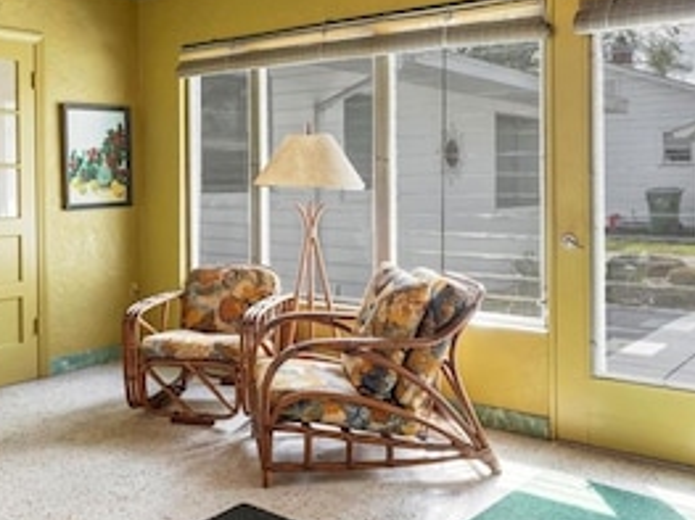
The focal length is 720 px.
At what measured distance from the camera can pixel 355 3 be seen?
12.9ft

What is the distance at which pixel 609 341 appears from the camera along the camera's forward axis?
11.3 feet

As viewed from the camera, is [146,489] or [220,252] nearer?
[146,489]

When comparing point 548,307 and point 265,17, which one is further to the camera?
point 265,17

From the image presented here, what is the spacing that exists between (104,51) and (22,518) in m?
3.17

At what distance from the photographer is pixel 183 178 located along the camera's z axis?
482 centimetres

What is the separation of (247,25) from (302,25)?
44 centimetres

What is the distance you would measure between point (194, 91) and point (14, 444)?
2.50 meters

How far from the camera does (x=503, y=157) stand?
3.64 metres

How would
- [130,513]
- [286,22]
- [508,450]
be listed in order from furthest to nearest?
[286,22]
[508,450]
[130,513]

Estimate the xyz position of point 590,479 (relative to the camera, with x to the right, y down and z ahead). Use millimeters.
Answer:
(981, 879, 3155)

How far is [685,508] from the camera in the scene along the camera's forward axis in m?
2.91

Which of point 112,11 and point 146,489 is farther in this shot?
point 112,11

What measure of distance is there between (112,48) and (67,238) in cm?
135

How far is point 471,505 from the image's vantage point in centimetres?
289

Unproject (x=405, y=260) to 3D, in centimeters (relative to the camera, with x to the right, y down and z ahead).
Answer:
(30, -2, 405)

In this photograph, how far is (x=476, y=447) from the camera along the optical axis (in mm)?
3178

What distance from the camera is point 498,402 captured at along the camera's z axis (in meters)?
3.74

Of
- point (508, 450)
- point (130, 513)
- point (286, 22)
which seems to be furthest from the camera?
point (286, 22)

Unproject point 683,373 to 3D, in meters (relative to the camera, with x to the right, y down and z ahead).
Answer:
(1.42, 0.47, 3.28)

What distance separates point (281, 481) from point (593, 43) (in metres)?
2.37

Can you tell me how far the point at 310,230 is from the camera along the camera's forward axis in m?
3.92

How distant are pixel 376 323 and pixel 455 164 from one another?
1058mm
